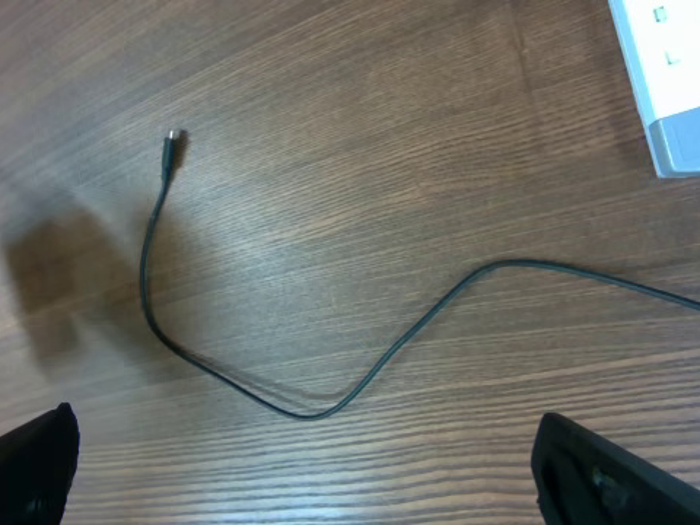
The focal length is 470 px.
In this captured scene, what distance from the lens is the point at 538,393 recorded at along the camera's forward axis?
11.74 inches

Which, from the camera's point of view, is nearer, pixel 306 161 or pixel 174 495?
pixel 306 161

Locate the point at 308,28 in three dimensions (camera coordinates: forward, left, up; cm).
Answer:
(33.1, 3.0, 16.5)

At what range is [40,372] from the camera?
0.43 meters

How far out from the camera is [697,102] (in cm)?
24.6

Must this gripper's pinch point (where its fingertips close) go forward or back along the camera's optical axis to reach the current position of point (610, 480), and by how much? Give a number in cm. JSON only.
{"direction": "back", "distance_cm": 1.9}

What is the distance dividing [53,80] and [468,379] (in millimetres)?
434

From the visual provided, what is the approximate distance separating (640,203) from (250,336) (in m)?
0.27

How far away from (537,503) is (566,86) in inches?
9.91

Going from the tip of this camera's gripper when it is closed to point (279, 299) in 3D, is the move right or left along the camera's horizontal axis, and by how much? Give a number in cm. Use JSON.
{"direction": "left", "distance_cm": 4.4}

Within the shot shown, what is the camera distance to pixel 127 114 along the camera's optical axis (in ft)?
1.25

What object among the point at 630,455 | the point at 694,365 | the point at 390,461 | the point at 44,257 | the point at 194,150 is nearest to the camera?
the point at 630,455

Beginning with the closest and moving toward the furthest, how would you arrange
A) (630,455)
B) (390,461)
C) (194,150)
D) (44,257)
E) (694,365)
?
1. (630,455)
2. (694,365)
3. (390,461)
4. (194,150)
5. (44,257)

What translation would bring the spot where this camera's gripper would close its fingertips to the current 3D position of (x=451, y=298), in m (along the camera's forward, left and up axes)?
(0.216, -0.073, 0.012)

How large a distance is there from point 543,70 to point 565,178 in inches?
2.56

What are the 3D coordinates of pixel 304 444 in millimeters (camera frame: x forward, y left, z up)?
(347, 35, -134)

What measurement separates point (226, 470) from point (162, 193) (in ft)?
0.75

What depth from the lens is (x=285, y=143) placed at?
0.34 m

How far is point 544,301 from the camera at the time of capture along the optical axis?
29.5 centimetres

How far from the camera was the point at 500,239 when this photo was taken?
0.984 feet

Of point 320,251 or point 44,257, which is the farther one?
point 44,257

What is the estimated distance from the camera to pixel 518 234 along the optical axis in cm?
29.7

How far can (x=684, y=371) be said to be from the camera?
27.6cm

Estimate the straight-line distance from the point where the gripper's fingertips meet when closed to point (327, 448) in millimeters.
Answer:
267

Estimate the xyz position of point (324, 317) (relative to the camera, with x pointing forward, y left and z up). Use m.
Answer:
(0.338, 0.019, -0.039)

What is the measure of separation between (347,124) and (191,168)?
13.1cm
